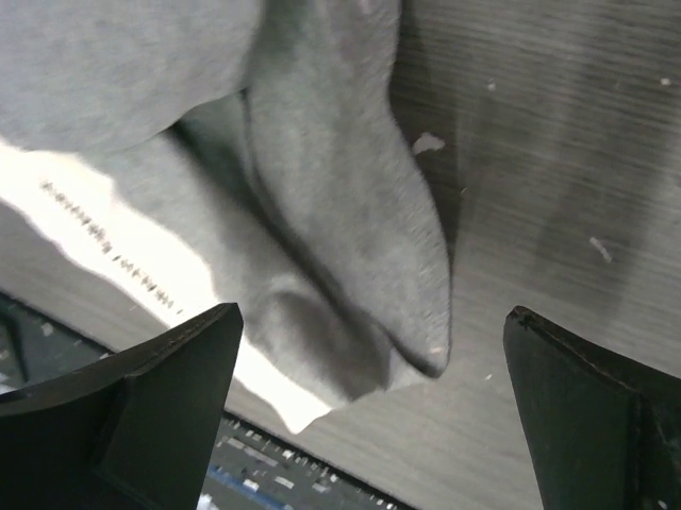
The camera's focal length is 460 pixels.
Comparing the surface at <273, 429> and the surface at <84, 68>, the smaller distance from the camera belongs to the surface at <84, 68>.
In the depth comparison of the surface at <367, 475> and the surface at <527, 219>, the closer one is the surface at <527, 219>.
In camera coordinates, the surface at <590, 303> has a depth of 5.8 in.
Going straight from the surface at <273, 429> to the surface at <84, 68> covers 7.9 in.
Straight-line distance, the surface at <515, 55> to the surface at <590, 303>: 3.3 in.
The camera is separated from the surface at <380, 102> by 5.0 in.
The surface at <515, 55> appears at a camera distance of 5.0 in.
